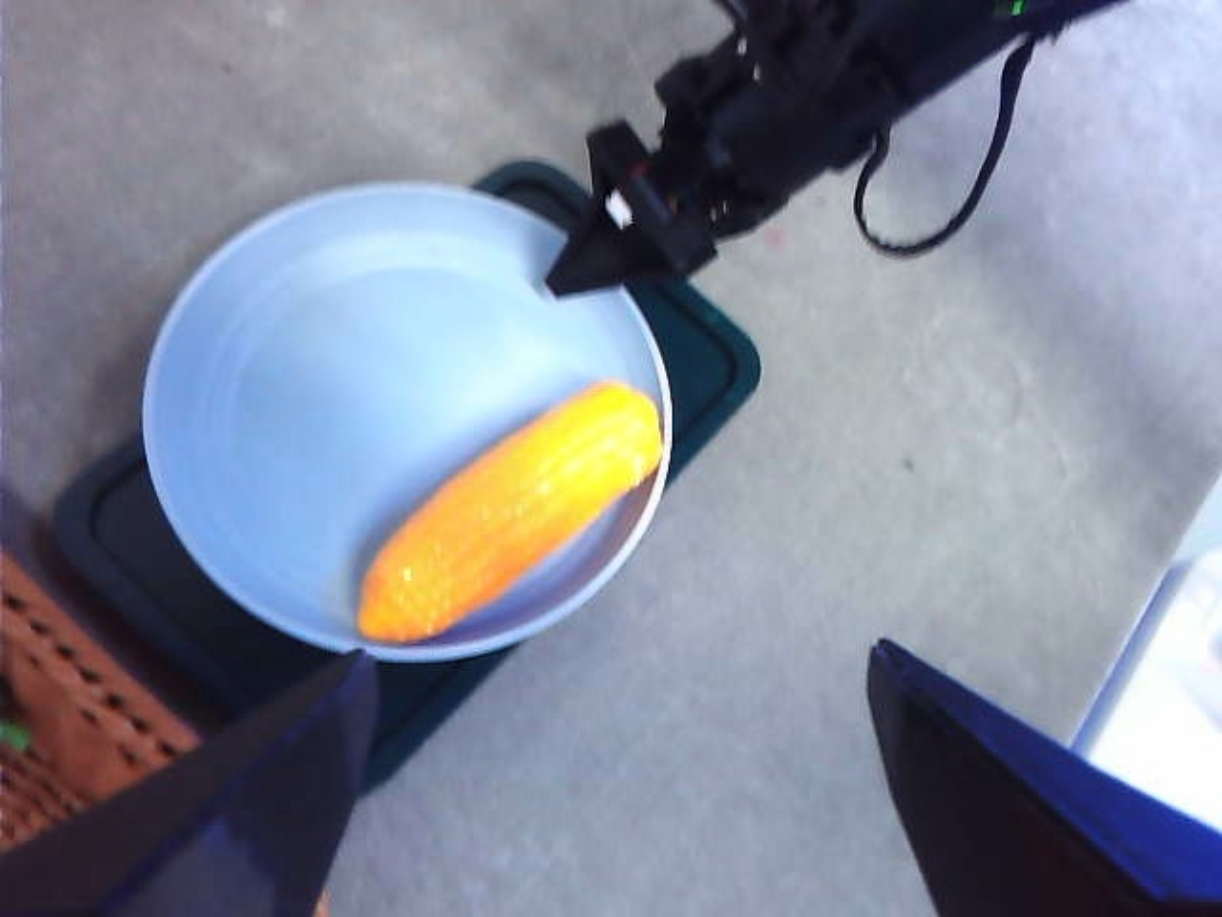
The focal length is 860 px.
Q1. Need to know how long the corn at (x=518, y=505) is before moving on. [inches]
A1. 5.5 inches

Q2. the plate at (x=327, y=365) or the corn at (x=518, y=505) nearer to camera
A2. the corn

Q3. Now find how far the plate at (x=327, y=365) is from the corn at (x=518, y=505). [inches]
A3. 4.5 inches

Q4. Is the corn at (x=518, y=505)'s width under 1 inch? Answer yes or no.
A4. no

